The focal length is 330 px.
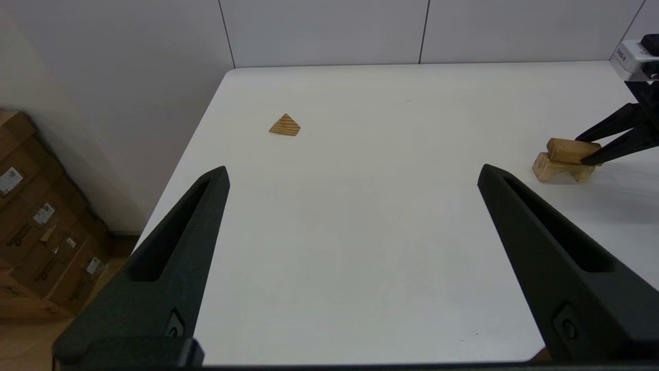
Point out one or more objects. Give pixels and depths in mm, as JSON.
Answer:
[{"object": "bar", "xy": [570, 150], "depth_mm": 416}, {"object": "arch", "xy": [560, 170], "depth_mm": 433}]

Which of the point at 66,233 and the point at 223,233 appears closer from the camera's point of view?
the point at 223,233

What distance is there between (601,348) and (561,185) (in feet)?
1.511

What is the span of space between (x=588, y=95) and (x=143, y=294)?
77.4 centimetres

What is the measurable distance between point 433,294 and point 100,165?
108.2cm

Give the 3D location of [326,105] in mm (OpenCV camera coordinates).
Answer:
(-16, -154, 604)

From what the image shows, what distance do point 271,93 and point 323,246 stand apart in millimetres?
374

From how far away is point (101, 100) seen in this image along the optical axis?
0.795 m

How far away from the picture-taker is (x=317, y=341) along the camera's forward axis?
1.014 feet

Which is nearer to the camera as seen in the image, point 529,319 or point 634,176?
point 529,319

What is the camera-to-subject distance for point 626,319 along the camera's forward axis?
0.207ft

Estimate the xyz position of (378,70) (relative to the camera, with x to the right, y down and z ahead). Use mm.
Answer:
(92, -251, 698)

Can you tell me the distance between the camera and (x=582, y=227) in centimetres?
39.5

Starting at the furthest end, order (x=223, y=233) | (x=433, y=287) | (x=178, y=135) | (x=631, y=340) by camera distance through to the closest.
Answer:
(x=178, y=135), (x=223, y=233), (x=433, y=287), (x=631, y=340)

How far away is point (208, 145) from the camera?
0.528 metres

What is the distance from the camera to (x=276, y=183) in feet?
1.513

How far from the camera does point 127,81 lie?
2.484 ft

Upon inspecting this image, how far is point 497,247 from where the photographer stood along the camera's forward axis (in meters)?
0.380
